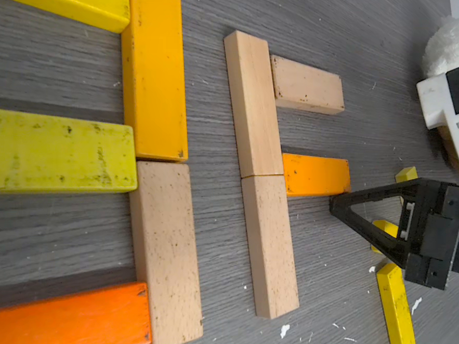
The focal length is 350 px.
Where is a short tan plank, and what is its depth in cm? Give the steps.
Pixel: (160, 200)
Endpoints: (135, 257), (196, 251)
Apparent span = √((196 - 135)² + (257 - 251)²) = 61 px
Actual span ≈ 3.1 cm
Distance from the camera = focal length · actual span / apparent span = 350 · 3.1 / 61 = 17.8 cm
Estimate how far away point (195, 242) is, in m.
0.211
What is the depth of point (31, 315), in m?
0.136
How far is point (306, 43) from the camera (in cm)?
30.8
